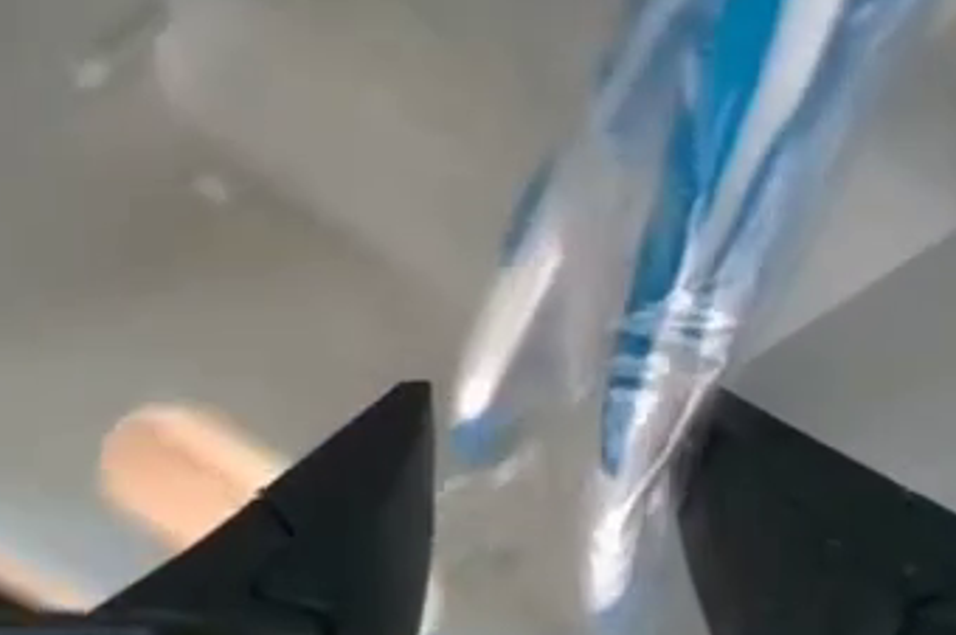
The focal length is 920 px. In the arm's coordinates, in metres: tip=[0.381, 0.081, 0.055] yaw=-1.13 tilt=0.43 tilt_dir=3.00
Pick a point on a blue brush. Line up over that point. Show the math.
Blue brush: at (698, 220)
Where the gripper would land: (632, 173)
Error right in the picture: about 0.010 m
Error up in the picture: about 0.028 m, ignoring height (the point only appears below the landing spot because of the viewpoint)
Picture right, in the arm's axes = (cos(yaw), sin(yaw)) = (cos(-1.13), sin(-1.13)) = (0.427, -0.904)
Picture up, in the arm's axes = (-sin(yaw), cos(yaw)) = (0.904, 0.427)
Move = error right * picture right + error up * picture up = 0.010 * (0.427, -0.904) + 0.028 * (0.904, 0.427) = (0.030, 0.003) m
New position = tip + move = (0.381, 0.081) + (0.030, 0.003) = (0.411, 0.084) m
Length of the move = sqrt(0.030^2 + 0.003^2) = 0.030 m
Lined up before moving (within 0.02 m)? 0.030 >= 0.02, so no
